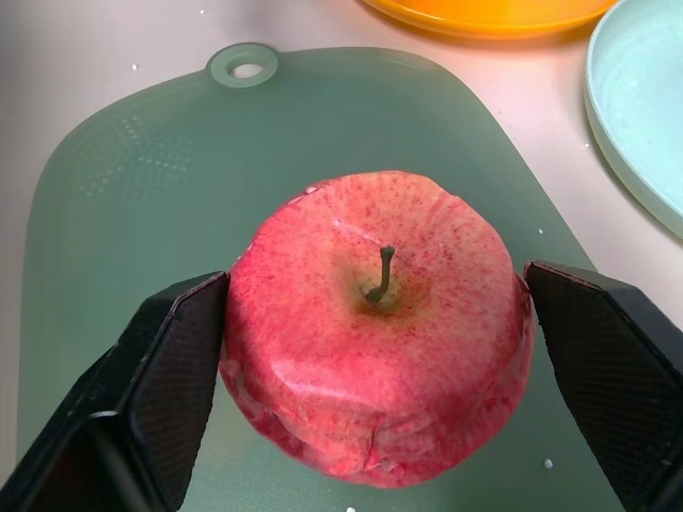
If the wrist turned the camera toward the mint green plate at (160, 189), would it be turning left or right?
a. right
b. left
b.
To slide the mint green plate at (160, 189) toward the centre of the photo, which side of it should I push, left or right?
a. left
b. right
a.
